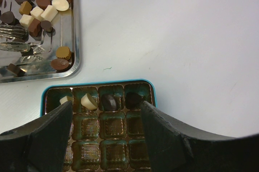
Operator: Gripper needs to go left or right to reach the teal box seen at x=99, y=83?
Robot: left
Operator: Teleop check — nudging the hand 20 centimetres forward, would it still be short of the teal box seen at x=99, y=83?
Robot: No
